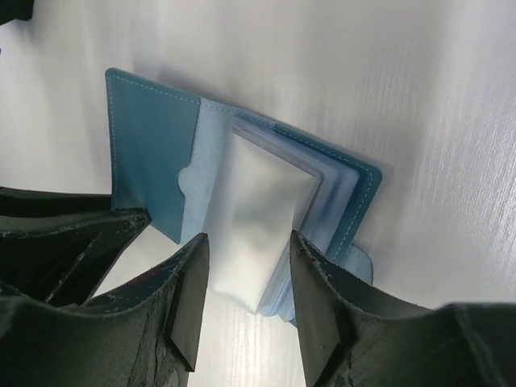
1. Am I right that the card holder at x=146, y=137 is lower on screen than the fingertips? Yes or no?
No
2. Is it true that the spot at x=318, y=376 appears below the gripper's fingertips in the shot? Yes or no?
Yes
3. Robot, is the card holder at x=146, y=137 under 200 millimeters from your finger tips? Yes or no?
Yes
